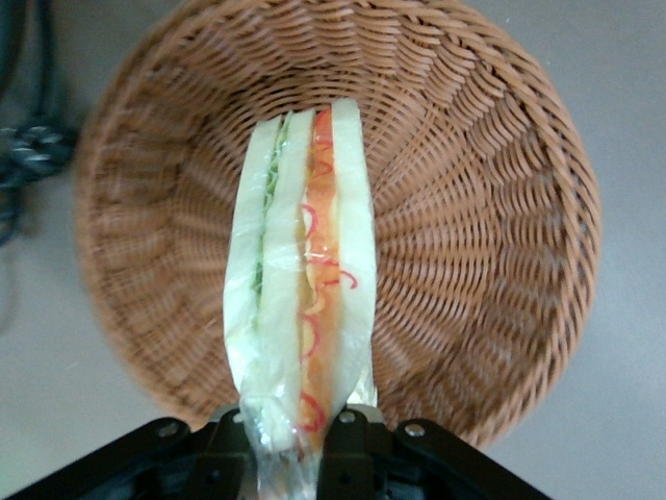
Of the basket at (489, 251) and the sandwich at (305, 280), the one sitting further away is the basket.
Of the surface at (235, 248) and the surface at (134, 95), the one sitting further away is the surface at (134, 95).
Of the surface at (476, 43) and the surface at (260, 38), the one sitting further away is the surface at (260, 38).
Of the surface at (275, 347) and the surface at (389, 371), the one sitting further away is the surface at (389, 371).
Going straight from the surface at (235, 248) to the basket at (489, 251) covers seventeen centimetres.
